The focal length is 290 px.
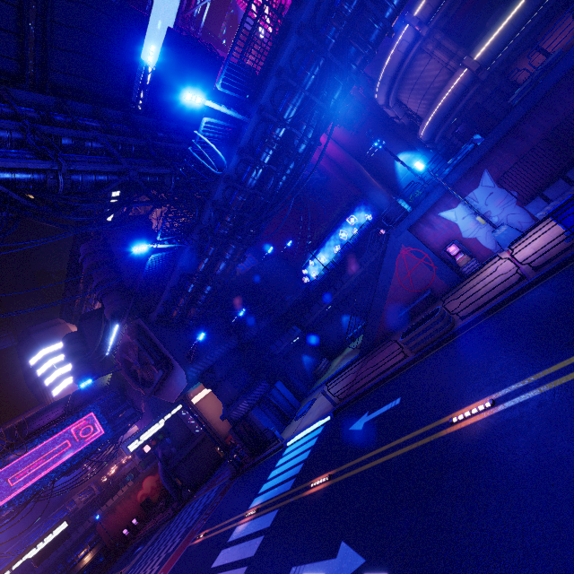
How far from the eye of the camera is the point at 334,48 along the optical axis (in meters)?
11.5

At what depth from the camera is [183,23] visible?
1334 inches

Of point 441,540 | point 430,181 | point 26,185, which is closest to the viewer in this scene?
point 441,540

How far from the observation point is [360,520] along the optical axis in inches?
281

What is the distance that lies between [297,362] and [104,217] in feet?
66.5

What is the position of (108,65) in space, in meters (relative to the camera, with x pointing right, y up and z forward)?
(-8.28, 10.24, 13.29)

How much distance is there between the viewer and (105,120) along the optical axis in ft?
44.5

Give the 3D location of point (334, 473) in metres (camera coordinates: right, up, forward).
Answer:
(1.70, -6.58, 10.15)

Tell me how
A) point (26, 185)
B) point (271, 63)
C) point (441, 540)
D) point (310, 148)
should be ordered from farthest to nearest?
point (310, 148) → point (271, 63) → point (26, 185) → point (441, 540)

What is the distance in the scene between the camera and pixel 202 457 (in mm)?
34906

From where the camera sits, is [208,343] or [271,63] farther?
[208,343]

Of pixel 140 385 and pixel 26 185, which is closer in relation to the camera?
pixel 26 185

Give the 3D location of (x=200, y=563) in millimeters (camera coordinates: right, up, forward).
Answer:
(-4033, -12894, 13375)

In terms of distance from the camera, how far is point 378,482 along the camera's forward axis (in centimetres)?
775

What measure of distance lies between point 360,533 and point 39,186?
14420mm

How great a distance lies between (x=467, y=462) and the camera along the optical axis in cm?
597

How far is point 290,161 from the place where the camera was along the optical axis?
14.2 metres

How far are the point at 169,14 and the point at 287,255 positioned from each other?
30802mm

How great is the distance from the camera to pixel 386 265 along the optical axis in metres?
18.0

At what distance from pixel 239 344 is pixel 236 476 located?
32.7 feet

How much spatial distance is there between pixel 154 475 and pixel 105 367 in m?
27.2

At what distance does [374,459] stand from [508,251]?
1175cm

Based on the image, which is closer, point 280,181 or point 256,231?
point 280,181
